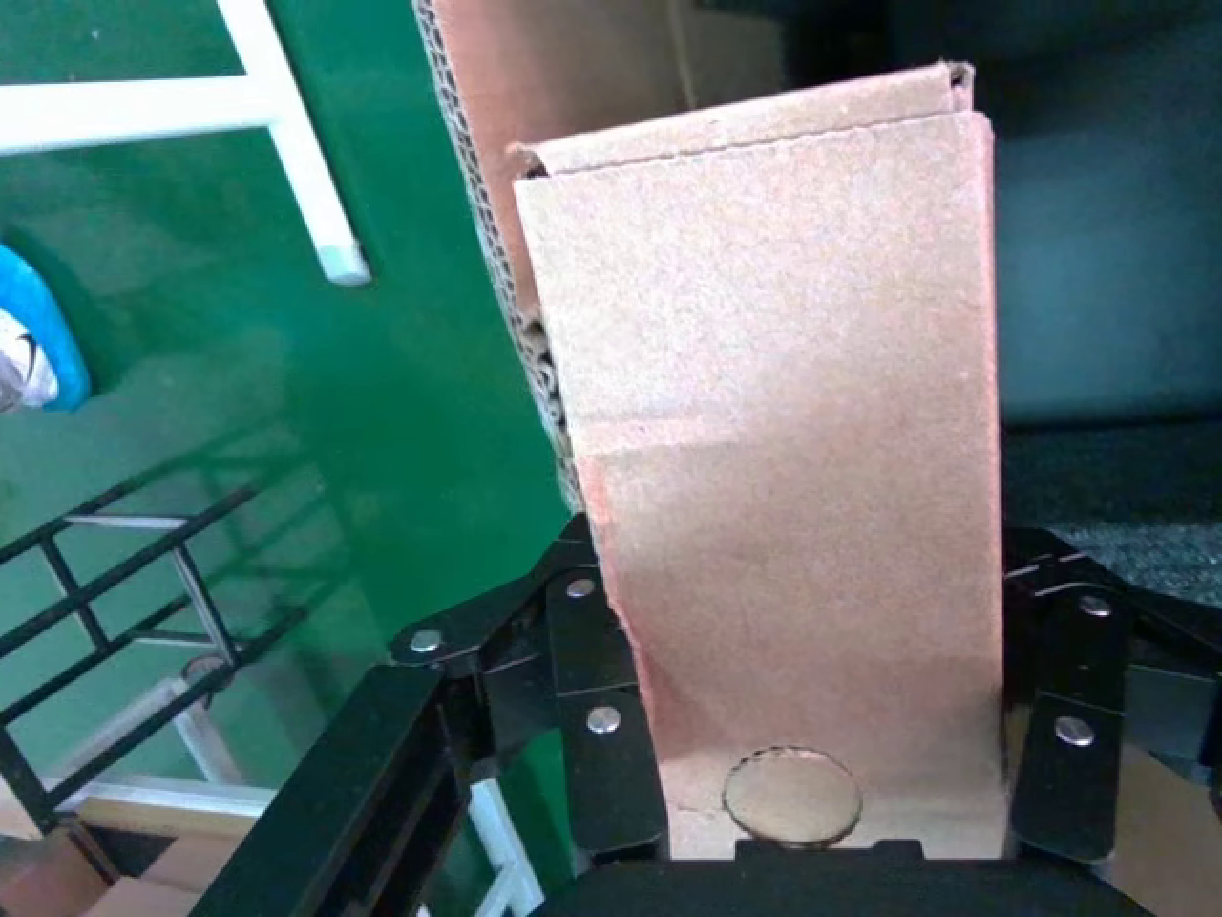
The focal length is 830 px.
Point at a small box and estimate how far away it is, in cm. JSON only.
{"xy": [785, 480], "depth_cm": 11.0}
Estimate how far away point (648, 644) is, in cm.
12.4
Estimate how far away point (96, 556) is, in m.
1.589
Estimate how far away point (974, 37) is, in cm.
34.7
